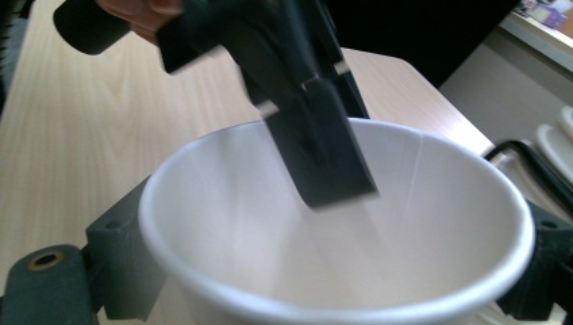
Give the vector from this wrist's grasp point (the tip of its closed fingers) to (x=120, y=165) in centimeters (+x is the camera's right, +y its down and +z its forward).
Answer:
(-13.0, -0.4, 10.3)

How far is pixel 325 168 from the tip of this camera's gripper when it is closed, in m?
0.023

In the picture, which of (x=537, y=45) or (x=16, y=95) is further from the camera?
(x=537, y=45)

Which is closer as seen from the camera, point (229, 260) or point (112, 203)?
point (229, 260)

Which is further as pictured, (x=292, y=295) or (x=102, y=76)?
(x=102, y=76)

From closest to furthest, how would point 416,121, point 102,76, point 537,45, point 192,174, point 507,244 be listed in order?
point 507,244 → point 192,174 → point 102,76 → point 416,121 → point 537,45

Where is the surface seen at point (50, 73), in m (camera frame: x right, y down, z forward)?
(-0.203, -0.076, 0.252)

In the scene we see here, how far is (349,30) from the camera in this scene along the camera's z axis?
3.311 ft

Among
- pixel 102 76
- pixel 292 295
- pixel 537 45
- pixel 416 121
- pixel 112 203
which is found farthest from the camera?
pixel 537 45

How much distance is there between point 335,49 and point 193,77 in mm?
224

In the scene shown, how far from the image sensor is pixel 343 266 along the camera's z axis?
10.6cm

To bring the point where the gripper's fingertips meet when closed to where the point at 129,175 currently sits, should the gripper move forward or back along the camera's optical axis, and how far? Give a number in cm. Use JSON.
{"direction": "forward", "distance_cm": 10.0}

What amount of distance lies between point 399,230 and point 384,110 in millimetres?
357

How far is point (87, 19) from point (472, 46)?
4.721ft

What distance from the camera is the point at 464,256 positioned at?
2.97 inches

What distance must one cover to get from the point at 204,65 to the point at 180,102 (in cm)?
7.8

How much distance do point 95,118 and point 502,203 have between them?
0.269 metres

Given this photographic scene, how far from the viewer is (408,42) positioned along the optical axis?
1112 mm

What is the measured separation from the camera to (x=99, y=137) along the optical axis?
0.225 metres

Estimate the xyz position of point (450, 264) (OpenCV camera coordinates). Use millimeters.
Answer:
(44, 28, 79)

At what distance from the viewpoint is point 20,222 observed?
16.7cm

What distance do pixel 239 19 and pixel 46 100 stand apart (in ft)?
0.799

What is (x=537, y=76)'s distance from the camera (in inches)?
51.08

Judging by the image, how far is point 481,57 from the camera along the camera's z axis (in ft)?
4.855

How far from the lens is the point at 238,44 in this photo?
0.072 m

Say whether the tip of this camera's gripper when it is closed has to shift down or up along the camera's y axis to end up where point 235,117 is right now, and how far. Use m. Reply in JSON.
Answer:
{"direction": "up", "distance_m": 0.052}

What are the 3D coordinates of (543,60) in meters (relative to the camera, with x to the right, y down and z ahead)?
(1.125, -0.443, 1.273)
